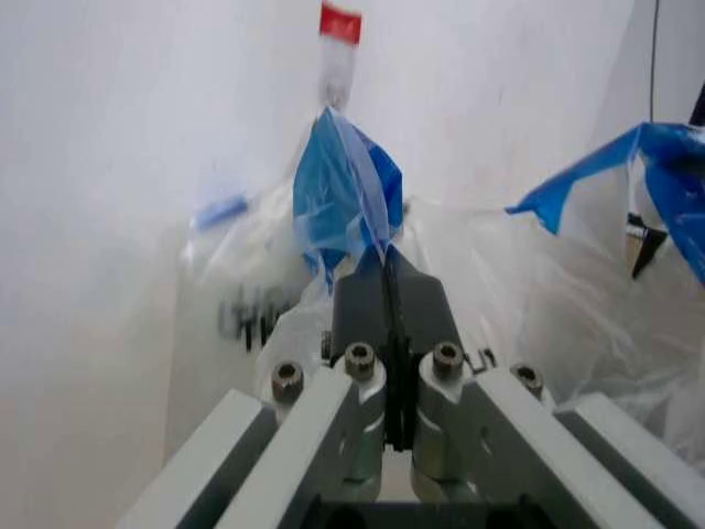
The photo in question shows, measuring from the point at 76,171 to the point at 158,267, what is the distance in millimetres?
100

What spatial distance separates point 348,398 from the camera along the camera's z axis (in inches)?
3.07

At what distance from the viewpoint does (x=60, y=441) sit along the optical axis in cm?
39.5

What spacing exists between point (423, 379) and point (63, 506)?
0.516 meters

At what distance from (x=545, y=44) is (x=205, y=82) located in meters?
0.493

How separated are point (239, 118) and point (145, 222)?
12.8 cm

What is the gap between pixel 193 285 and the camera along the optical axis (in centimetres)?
34.9

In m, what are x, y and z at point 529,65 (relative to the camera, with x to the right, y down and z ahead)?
(0.272, -0.229, 0.541)

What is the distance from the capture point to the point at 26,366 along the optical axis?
14.27 inches

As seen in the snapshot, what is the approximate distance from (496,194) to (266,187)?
377mm

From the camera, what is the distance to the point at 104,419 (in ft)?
1.343

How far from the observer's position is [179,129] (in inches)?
14.37

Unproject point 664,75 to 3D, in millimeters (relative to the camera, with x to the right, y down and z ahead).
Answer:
(607, -278, 690)

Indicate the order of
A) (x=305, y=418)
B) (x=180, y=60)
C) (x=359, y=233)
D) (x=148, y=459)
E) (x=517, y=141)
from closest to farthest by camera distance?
(x=305, y=418) < (x=359, y=233) < (x=180, y=60) < (x=148, y=459) < (x=517, y=141)

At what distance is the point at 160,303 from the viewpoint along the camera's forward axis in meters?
0.403

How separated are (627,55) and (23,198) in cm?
86.9

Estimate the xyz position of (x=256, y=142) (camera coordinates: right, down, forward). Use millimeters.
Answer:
(-105, -105, 402)

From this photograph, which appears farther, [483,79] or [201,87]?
[483,79]

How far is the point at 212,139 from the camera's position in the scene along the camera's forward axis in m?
0.381

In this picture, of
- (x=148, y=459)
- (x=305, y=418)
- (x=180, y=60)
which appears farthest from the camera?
(x=148, y=459)

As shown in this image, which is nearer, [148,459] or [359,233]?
[359,233]

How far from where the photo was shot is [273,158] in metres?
0.414

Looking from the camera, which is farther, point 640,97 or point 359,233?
point 640,97
